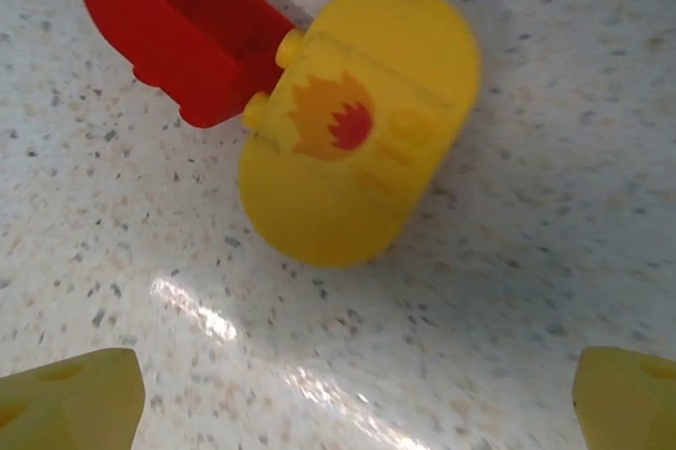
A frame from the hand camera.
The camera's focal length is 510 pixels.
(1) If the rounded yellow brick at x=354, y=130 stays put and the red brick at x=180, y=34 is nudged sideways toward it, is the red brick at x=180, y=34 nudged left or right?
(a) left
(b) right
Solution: (b) right
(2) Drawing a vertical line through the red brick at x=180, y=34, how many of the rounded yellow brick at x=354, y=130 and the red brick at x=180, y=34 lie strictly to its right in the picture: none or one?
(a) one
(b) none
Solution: (a) one
